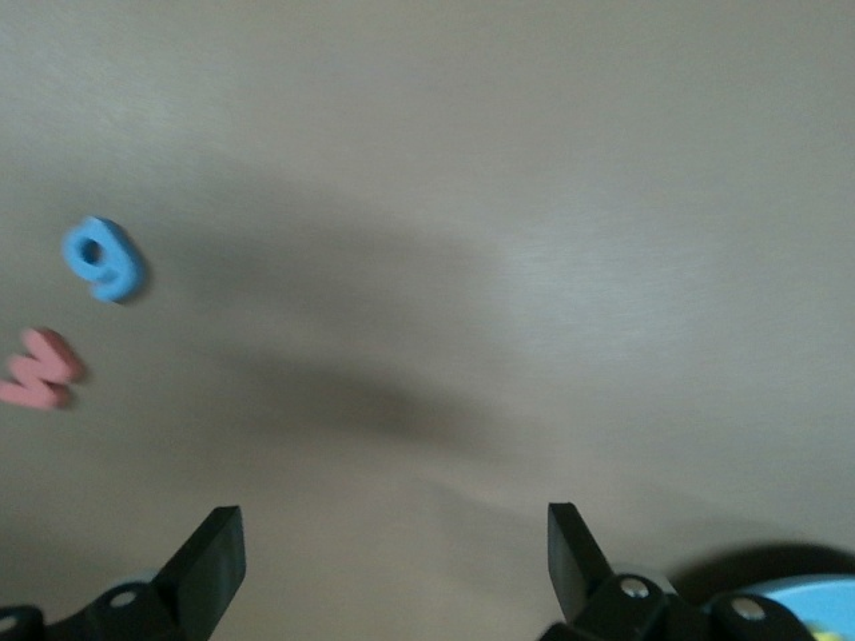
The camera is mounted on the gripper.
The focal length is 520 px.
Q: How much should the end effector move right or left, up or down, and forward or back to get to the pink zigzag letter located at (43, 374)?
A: left by 6.2 inches / up by 1.2 inches / forward by 2.6 inches
